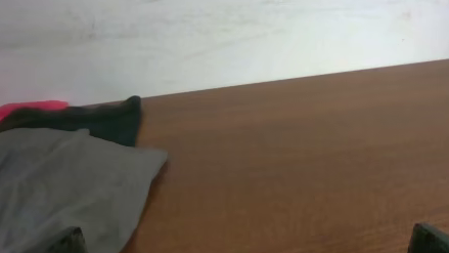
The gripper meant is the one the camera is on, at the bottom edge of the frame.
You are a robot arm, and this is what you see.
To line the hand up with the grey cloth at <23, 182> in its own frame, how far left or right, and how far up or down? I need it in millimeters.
Go 231 millimeters to the left and 127 millimeters down.
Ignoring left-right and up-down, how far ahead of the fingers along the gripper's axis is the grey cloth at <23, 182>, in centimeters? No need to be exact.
I'd say 20 centimeters.
